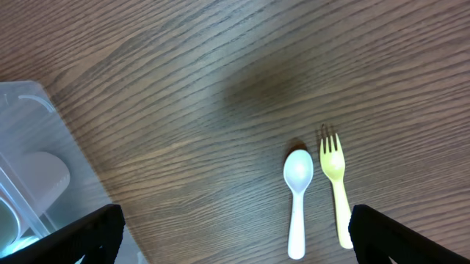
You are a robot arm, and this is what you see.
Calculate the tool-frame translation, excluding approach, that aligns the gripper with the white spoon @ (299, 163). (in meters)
0.071 m to the right, 0.069 m down

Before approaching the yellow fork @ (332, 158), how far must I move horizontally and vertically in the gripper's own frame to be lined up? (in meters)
0.107 m to the right, 0.062 m down

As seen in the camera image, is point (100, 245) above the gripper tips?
no

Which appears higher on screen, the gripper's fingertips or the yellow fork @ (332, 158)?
the yellow fork @ (332, 158)

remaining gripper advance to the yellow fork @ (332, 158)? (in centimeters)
15.1 cm

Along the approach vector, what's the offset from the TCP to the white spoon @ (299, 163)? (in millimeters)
149 mm

